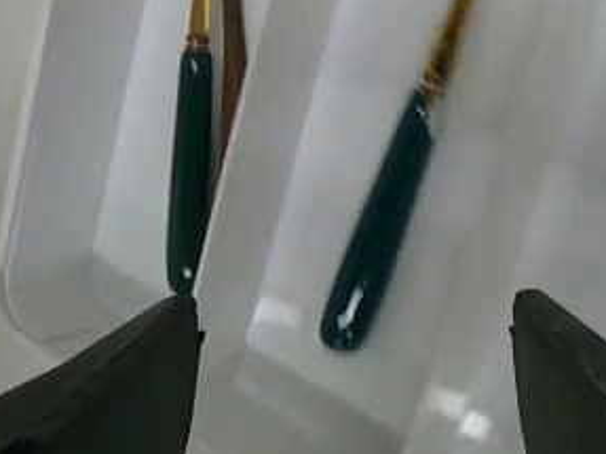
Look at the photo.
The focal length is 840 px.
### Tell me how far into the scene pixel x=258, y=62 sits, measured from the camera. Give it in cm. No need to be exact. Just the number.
24

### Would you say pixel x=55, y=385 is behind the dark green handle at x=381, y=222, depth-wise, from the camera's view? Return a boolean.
false

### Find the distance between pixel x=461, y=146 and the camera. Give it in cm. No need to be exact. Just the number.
23

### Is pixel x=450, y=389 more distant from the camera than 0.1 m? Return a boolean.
true

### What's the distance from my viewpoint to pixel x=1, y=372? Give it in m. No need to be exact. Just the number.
0.38

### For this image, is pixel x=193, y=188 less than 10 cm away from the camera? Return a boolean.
false

